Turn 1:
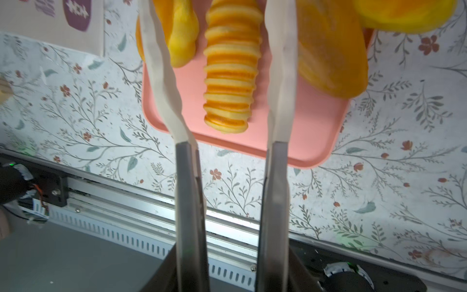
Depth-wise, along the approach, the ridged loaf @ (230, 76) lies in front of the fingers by 13 centimetres.
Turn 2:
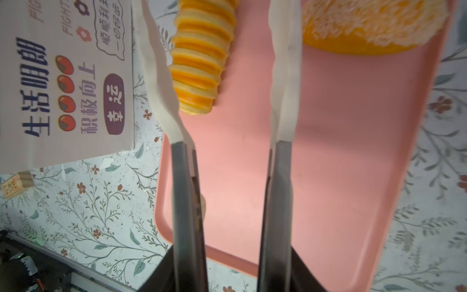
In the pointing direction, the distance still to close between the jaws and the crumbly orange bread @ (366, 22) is 9 centimetres.
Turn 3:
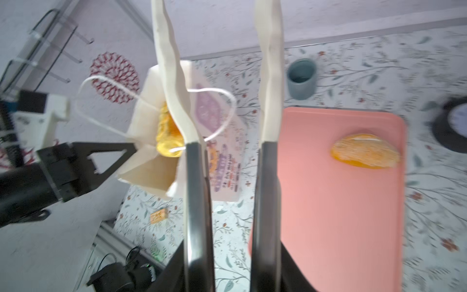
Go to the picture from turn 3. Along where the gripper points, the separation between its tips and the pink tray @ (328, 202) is 20 centimetres.
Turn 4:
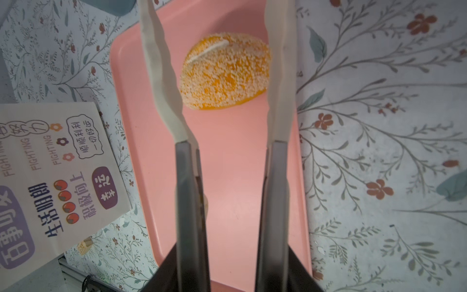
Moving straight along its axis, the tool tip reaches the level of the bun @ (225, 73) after 9 centimetres.
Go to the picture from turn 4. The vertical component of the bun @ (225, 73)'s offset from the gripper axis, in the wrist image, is 7 centimetres up.
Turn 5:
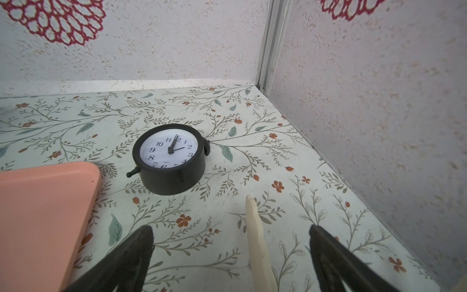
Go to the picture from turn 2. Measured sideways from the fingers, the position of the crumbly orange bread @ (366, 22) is 11 centimetres right.
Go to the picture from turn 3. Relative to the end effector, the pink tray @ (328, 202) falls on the right.
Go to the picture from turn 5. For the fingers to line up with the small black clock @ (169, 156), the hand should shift 8 centimetres left.
